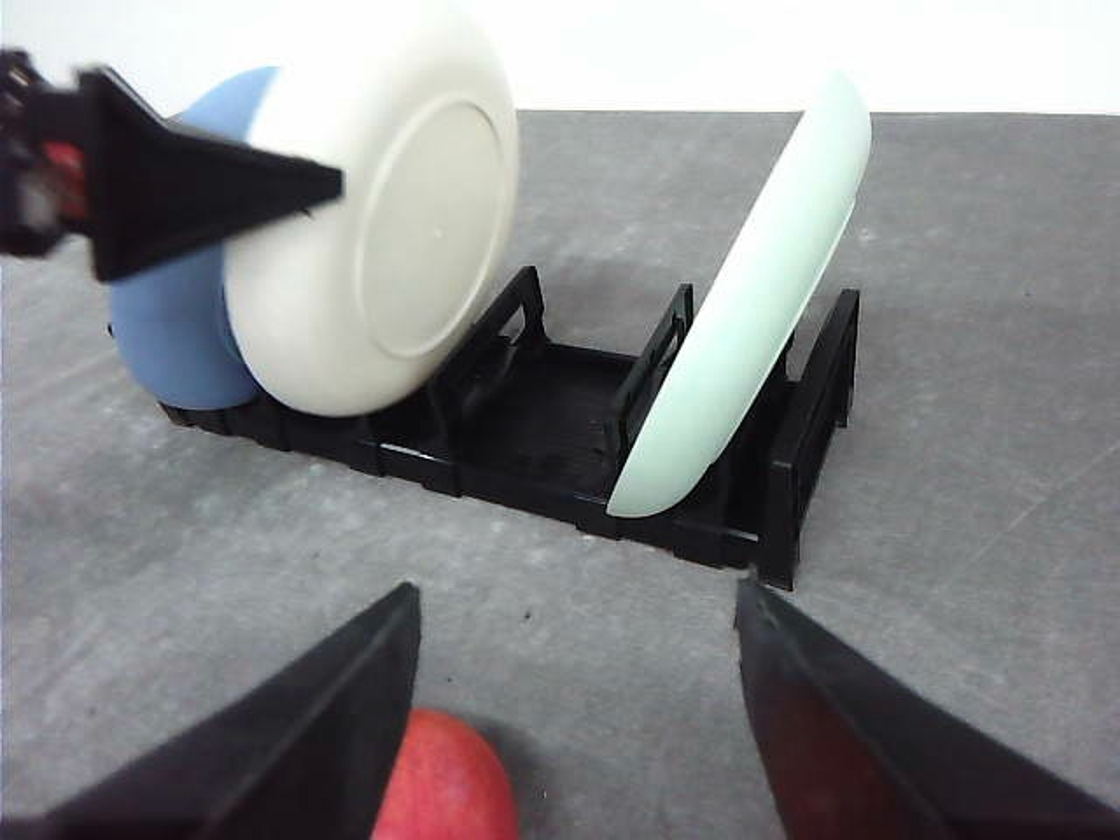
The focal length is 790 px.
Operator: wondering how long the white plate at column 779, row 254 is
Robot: Based on the photo, the length of the white plate at column 779, row 254 is estimated at 16.7 cm.
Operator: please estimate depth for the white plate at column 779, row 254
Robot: From where the picture was taken, the white plate at column 779, row 254 is about 24.4 cm away.
